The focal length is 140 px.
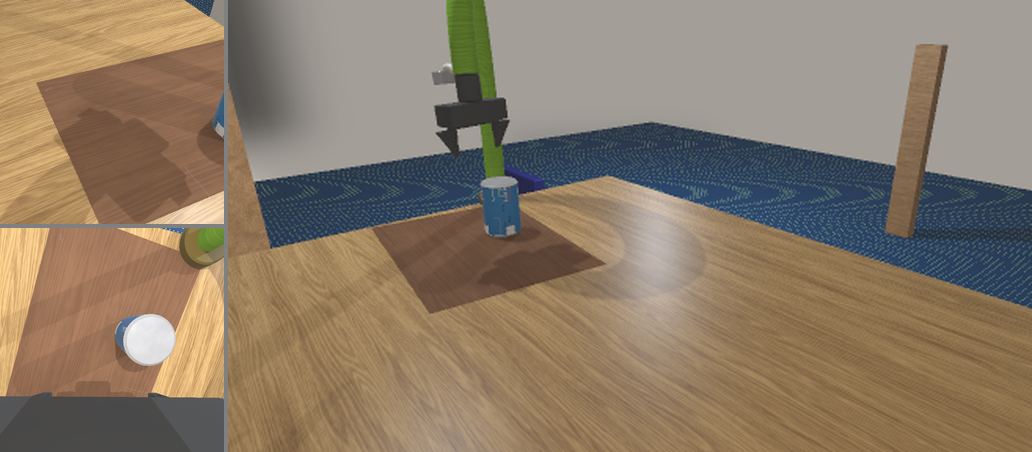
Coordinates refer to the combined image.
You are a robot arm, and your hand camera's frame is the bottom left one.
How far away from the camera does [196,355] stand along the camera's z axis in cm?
33.0

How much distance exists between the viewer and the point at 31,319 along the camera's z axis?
0.284m

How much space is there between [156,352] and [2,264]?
0.338 m

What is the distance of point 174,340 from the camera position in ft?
0.673

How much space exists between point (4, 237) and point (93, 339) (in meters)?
0.269

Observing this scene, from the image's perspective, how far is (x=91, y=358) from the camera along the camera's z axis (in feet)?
1.007

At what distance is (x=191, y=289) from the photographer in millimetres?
309

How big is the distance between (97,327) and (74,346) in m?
0.065

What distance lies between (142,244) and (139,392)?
314 millimetres

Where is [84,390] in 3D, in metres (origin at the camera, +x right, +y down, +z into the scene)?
(-0.064, 0.116, 0.315)

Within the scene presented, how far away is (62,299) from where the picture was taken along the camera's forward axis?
285 millimetres

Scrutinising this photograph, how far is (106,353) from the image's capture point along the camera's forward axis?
309 mm

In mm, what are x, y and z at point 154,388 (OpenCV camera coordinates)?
(95, 111, 331)

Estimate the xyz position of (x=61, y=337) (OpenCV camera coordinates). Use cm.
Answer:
(-11.0, -0.5, 29.5)

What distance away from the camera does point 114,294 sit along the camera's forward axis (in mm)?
295

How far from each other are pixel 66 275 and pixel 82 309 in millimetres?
77

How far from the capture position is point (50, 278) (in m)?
0.278

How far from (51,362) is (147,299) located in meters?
0.248

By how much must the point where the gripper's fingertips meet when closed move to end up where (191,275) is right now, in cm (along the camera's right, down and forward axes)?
(17.3, -18.2, 18.4)
